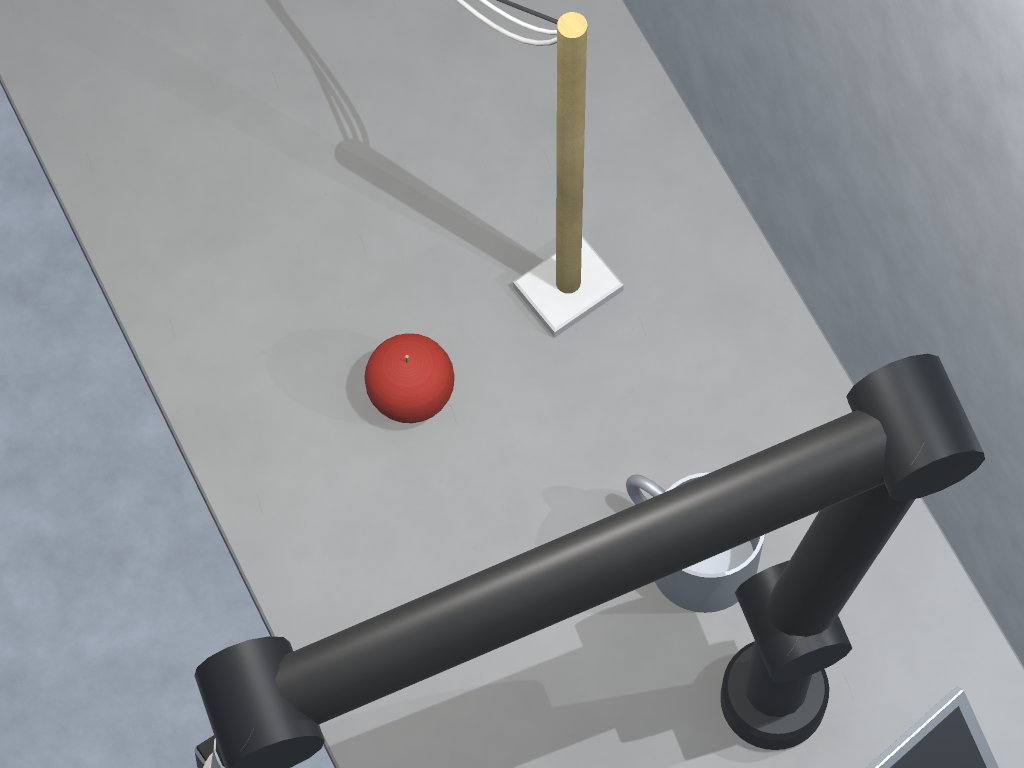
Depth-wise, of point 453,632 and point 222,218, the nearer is point 453,632.
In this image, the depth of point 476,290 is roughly 2.29 metres.
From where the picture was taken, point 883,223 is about 2.60 metres away.
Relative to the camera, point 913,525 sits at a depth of 2.20 metres.
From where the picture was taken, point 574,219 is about 2.15 metres away.
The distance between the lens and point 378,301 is 2.29 metres.
